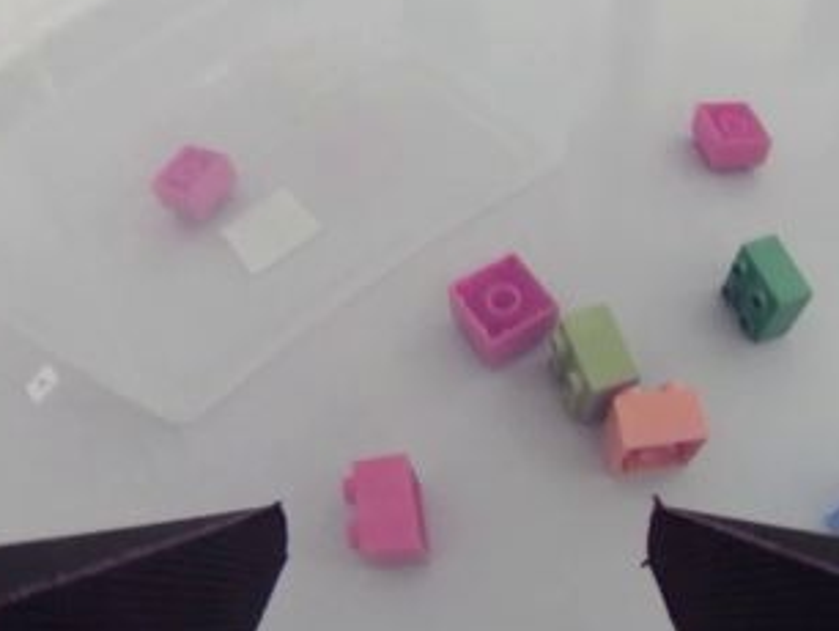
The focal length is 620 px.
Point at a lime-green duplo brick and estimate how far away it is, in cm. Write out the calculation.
Pixel: (590, 355)
Edge pixels: (570, 314), (607, 402)
Apparent span = sqrt((607 - 570)**2 + (402 - 314)**2) = 95 px
Real span ~ 3.5 cm
Distance from the camera = focal length * real span / apparent span = 620 * 3.5 / 95 = 22.8 cm
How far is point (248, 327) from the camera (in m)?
0.233
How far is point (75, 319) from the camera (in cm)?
16.2
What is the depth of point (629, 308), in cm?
25.7
